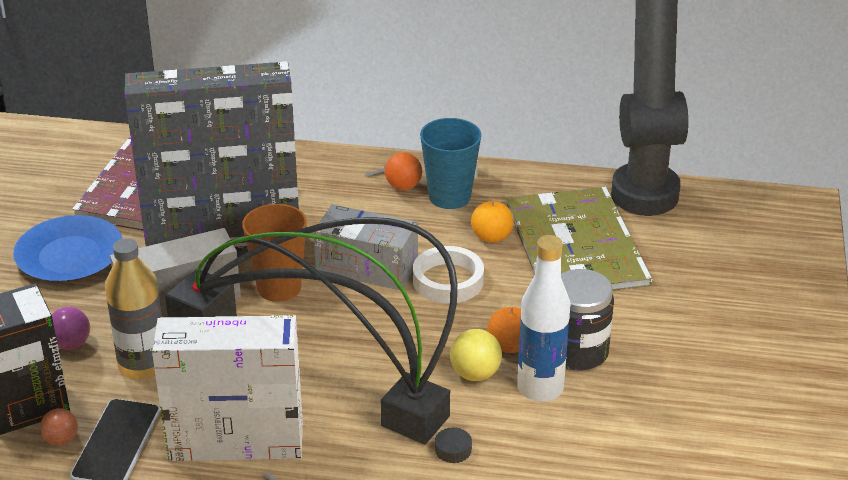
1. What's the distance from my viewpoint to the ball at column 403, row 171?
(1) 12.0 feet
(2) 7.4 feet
2
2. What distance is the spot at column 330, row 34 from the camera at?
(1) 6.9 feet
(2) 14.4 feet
2
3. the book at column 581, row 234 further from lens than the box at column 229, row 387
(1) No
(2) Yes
2
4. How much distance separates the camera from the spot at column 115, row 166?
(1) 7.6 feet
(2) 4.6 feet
1
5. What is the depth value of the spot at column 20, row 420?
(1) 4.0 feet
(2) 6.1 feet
2
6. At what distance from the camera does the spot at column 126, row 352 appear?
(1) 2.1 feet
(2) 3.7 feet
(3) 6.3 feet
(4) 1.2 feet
3
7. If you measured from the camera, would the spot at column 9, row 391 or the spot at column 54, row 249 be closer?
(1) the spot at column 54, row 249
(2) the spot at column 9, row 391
2
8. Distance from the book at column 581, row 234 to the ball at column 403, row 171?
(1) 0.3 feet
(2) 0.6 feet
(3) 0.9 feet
3
